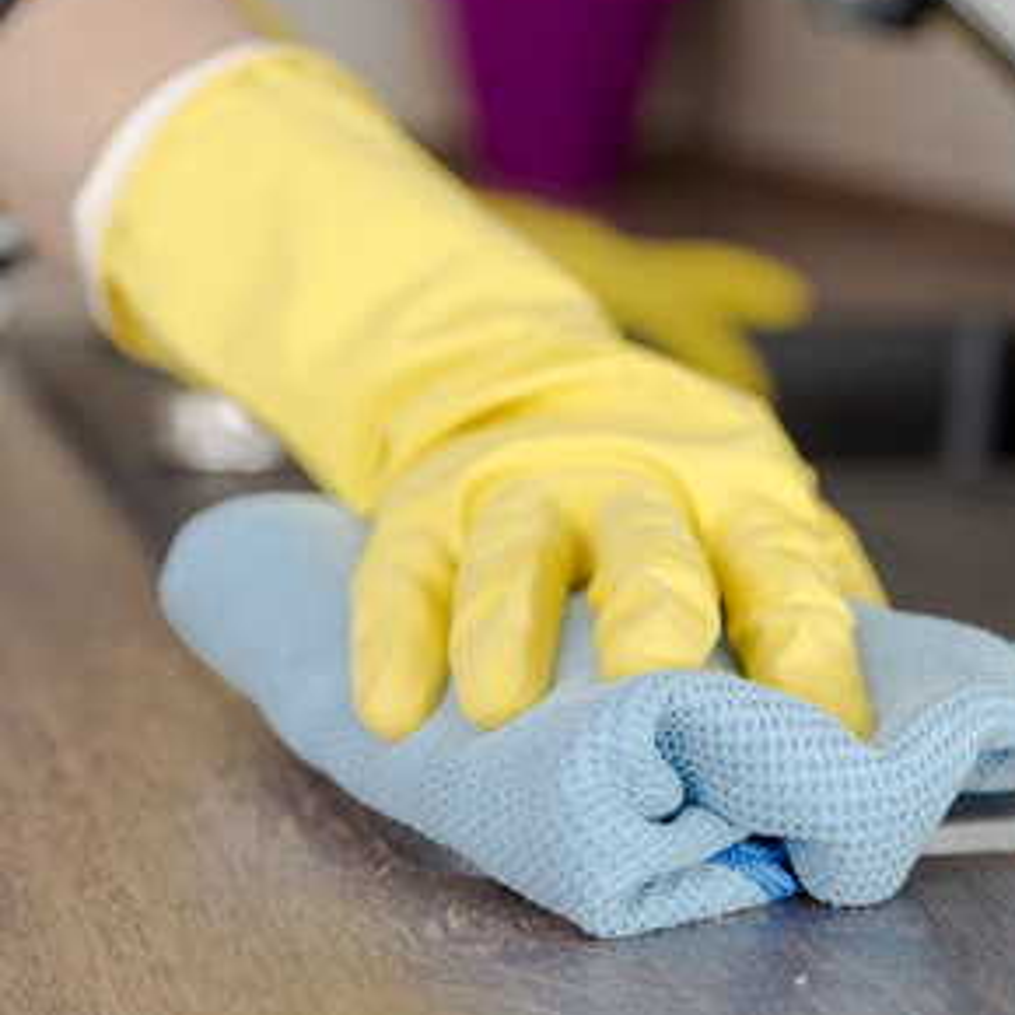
Tell me if the yellow rubber glove near (456,407) is wider than 8 inches.
=> nope
Give me the longest visible dimension of the white cuff near (127,159). Measure in inches. A rough figure will do.
=> Looks like 3 inches.
